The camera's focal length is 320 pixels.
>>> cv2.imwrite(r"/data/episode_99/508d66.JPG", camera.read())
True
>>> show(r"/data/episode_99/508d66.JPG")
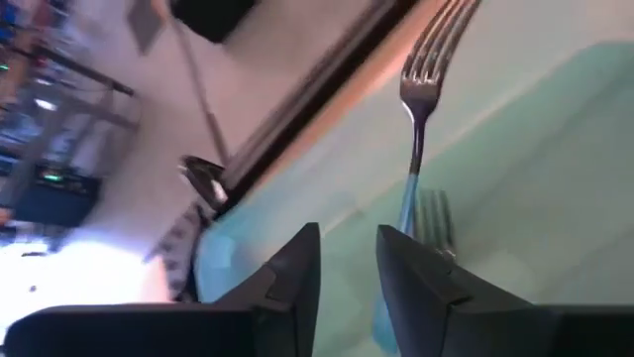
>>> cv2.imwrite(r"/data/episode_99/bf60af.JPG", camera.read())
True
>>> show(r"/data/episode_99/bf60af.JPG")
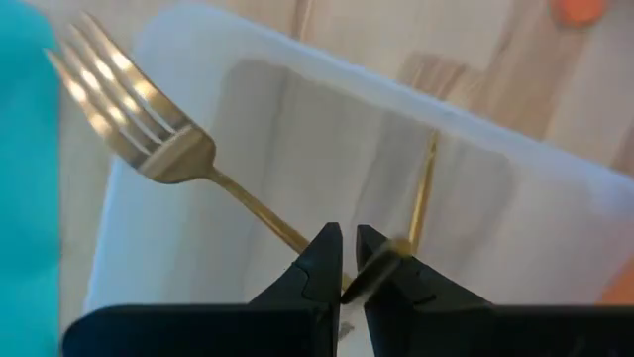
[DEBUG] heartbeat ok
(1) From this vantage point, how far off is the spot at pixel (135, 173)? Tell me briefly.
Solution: Around 0.6ft.
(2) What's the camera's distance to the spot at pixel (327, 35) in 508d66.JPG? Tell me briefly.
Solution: 5.3ft or so.
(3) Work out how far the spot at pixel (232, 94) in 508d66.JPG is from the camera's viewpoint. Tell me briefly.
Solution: About 6.5ft.
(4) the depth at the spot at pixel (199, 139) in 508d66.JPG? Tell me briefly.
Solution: Roughly 6.8ft.
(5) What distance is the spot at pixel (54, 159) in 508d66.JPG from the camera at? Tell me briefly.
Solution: Roughly 9.1ft from the viewpoint.
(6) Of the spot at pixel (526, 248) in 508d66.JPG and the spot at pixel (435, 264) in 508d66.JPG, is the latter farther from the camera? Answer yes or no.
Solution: No.
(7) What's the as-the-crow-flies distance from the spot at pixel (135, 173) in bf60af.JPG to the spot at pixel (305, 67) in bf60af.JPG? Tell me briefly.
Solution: Straight line: 0.4ft.
